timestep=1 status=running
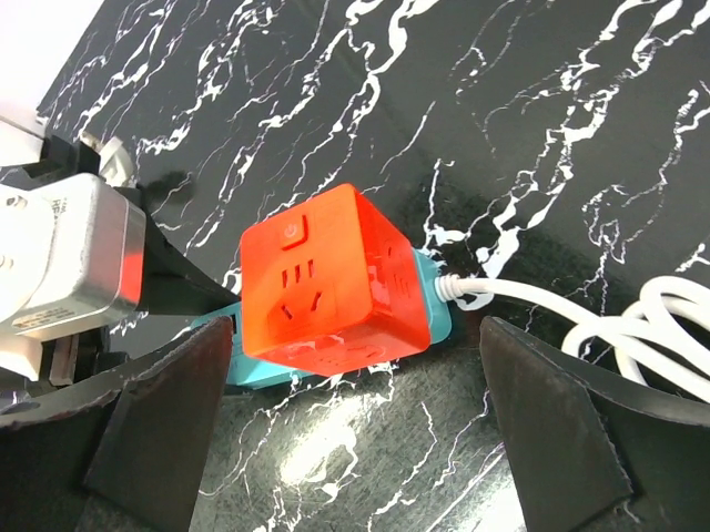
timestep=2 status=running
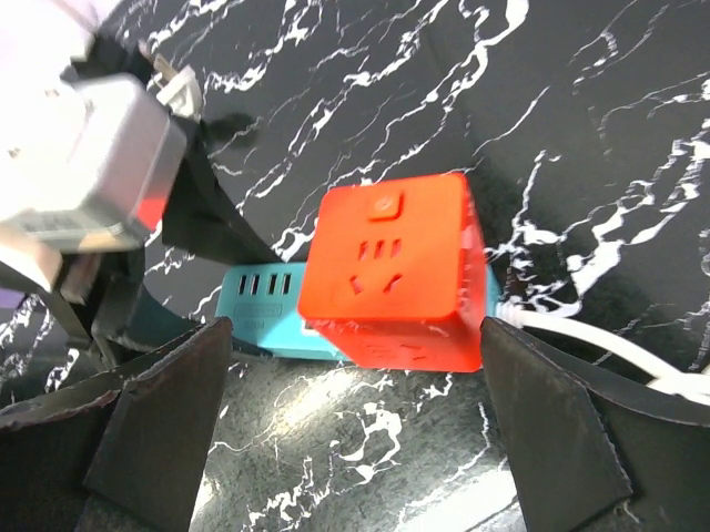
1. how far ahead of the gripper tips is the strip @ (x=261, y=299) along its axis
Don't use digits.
Seven centimetres.
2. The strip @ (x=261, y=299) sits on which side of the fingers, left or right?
Left.
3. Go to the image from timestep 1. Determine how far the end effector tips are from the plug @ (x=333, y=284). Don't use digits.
Two centimetres.
